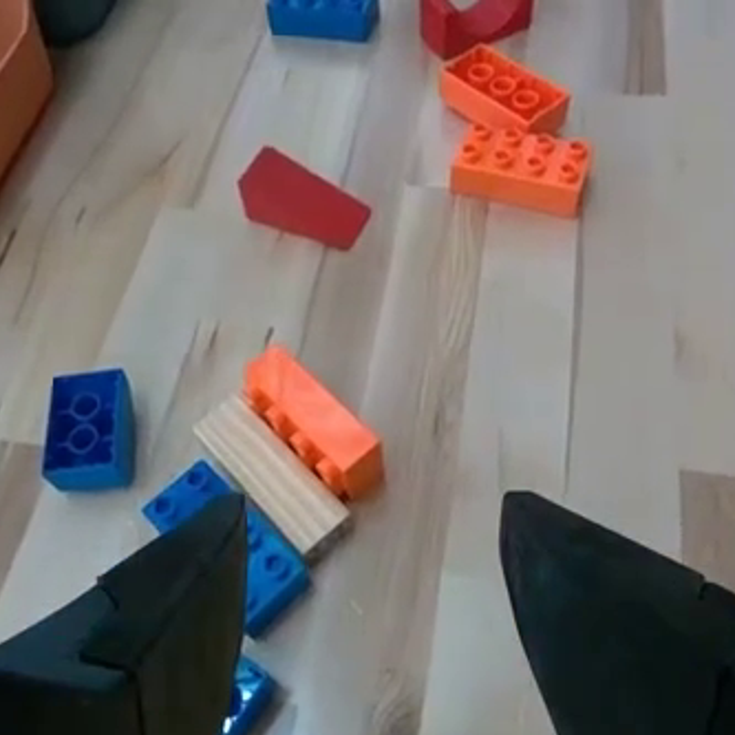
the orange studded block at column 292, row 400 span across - 2.5 cm.
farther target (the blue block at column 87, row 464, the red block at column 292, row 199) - The red block.
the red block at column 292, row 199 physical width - 3.3 cm.
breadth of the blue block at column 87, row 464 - 3.7 cm.
